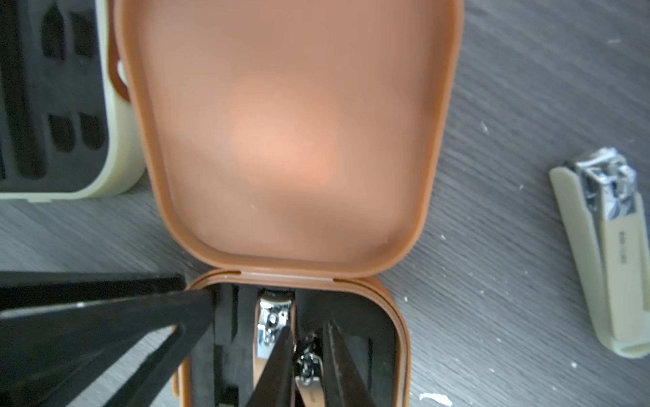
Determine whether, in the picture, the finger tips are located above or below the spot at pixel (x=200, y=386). In the picture, the finger tips are above the spot at pixel (x=200, y=386).
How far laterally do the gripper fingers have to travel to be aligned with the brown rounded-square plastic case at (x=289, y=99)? Something like 1.0 centimeters to the left.
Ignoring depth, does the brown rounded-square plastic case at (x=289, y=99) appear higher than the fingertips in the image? Yes.
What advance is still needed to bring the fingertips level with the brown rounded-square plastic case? Estimated 2.0 centimeters.
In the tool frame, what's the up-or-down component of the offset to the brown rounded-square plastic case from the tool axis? Go 8.3 centimeters up.
